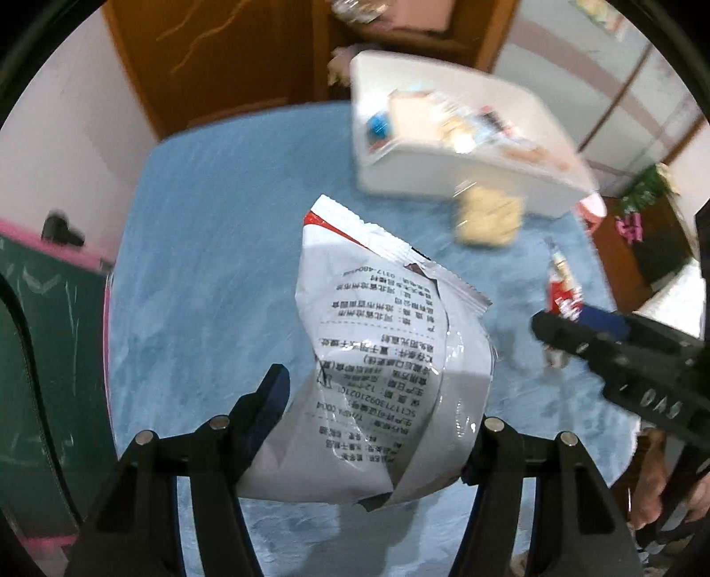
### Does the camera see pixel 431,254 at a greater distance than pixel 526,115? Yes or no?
no

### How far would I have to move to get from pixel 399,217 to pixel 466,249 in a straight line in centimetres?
7.4

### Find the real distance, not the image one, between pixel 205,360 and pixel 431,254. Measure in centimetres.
22.0

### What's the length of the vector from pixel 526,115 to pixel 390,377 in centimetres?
51.0

